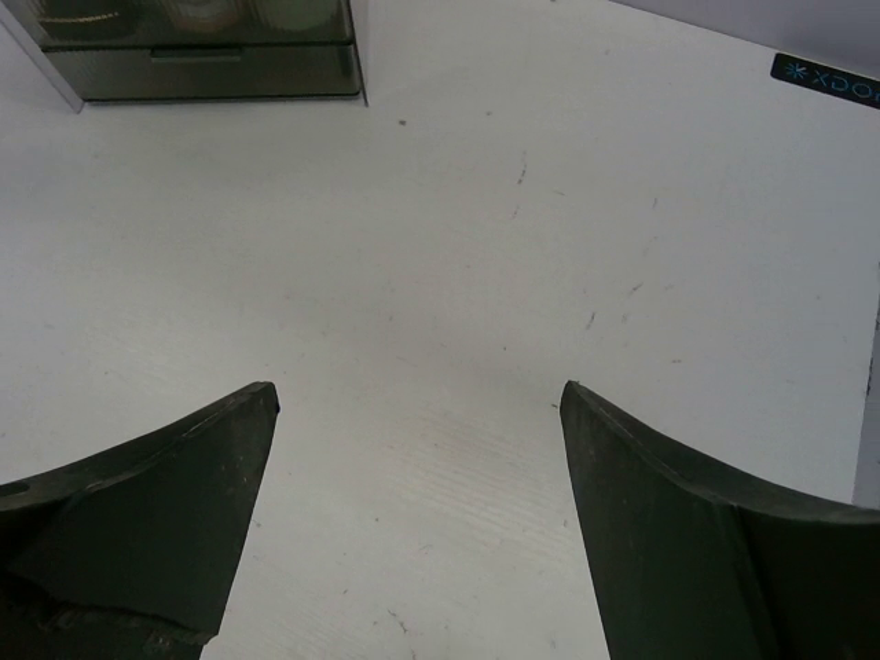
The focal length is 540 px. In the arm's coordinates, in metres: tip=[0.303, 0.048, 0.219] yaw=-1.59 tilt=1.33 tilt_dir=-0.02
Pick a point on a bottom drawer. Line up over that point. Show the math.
Bottom drawer: at (252, 72)
Where the gripper would land: (430, 505)
Offset right in the picture ≈ -0.146 m
Offset up in the picture ≈ 0.328 m
Picture right, in the arm's axes = (cos(yaw), sin(yaw)) = (cos(-1.59), sin(-1.59)) = (-0.019, -1.000)
Picture up, in the arm's axes = (-sin(yaw), cos(yaw)) = (1.000, -0.019)
Move = offset right × picture right + offset up × picture up = -0.146 × (-0.019, -1.000) + 0.328 × (1.000, -0.019) = (0.331, 0.140) m
Target = tip + move = (0.303, 0.048) + (0.331, 0.140) = (0.634, 0.188) m
Length of the move = √(0.331² + 0.140²) = 0.359 m
Lined up before the move (within 0.02 m)? 0.359 ≥ 0.02, so no
